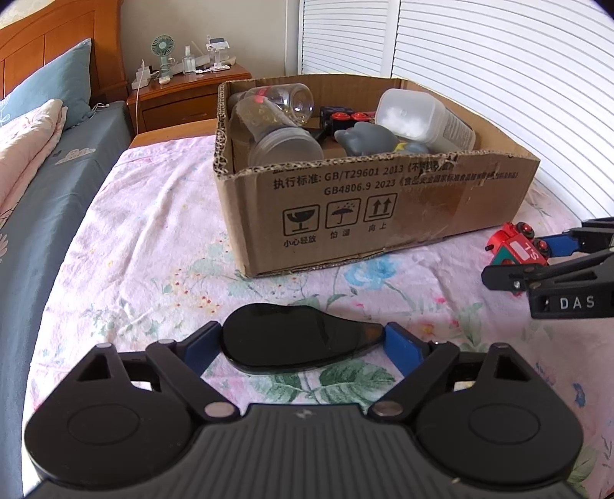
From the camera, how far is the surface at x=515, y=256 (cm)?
Around 16.3 cm
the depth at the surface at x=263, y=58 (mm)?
Around 1175 mm
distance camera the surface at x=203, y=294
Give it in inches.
Around 6.7 in
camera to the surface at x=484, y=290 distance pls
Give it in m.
Around 0.176 m
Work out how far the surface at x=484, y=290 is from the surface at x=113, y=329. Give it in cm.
Around 25.5 cm
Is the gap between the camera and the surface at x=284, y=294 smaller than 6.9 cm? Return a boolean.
False
